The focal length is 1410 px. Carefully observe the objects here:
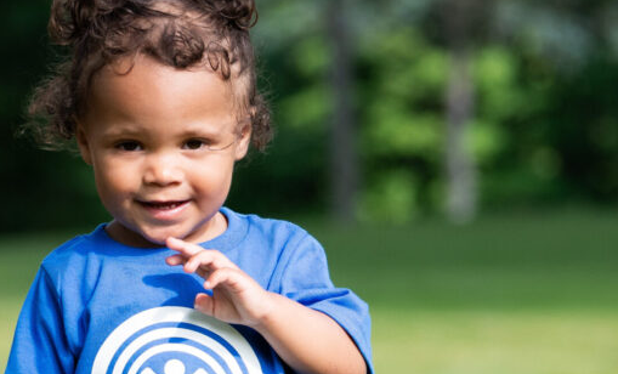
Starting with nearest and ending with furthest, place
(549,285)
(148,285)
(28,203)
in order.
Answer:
(148,285), (549,285), (28,203)

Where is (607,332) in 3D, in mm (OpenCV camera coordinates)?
(2414, 1179, 11626)

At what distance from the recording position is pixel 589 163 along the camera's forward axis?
1855 inches

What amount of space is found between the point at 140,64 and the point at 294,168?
42564 millimetres

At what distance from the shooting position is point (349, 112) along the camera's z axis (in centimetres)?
3458

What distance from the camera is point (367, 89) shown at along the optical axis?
146 feet

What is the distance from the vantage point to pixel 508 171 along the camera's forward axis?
47.1m

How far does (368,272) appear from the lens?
17.9 metres

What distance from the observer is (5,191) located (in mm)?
39600

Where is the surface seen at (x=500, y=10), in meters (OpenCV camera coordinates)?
(4.98, -4.59, 37.66)

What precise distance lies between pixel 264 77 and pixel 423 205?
43974mm

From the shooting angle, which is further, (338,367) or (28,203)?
(28,203)

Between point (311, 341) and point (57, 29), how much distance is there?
686 millimetres

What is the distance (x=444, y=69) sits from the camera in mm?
42110

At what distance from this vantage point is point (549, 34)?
122 ft

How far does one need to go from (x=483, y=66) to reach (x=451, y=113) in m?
5.01

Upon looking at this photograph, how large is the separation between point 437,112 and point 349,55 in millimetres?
11258

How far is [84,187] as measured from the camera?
134ft

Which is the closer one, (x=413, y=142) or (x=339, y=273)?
(x=339, y=273)

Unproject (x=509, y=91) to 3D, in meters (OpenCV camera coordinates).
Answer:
(6.21, -2.95, 44.83)

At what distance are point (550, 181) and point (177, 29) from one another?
147 ft

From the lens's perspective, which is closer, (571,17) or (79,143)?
(79,143)

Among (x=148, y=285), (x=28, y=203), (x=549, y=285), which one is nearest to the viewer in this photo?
(x=148, y=285)
